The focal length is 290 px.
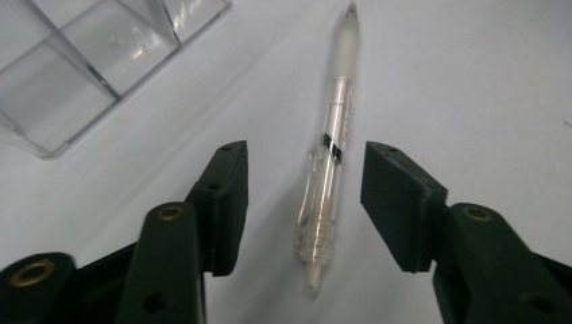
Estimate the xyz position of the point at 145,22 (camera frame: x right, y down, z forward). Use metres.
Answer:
(-0.078, -0.077, 0.160)

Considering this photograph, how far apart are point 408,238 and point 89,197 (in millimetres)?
130

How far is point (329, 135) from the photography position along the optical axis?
0.470ft

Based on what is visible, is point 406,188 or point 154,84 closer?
point 406,188

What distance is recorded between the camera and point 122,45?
15.4 cm

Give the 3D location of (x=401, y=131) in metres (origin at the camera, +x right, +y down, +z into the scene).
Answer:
(0.058, -0.015, 0.146)

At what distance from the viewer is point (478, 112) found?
0.499 ft

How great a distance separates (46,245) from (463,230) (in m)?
0.151

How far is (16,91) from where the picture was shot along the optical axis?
14.3cm

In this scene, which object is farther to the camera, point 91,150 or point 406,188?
point 91,150

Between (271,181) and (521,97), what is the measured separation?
0.466 feet

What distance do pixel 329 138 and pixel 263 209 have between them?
4.7cm

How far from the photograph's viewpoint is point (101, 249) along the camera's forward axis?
0.399 ft

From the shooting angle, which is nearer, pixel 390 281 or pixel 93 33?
pixel 390 281

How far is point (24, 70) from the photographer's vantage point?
0.147 meters

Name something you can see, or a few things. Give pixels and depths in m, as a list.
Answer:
- pen [328, 158]: 0.140 m

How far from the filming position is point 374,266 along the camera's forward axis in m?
0.125

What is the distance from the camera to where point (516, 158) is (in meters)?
0.144
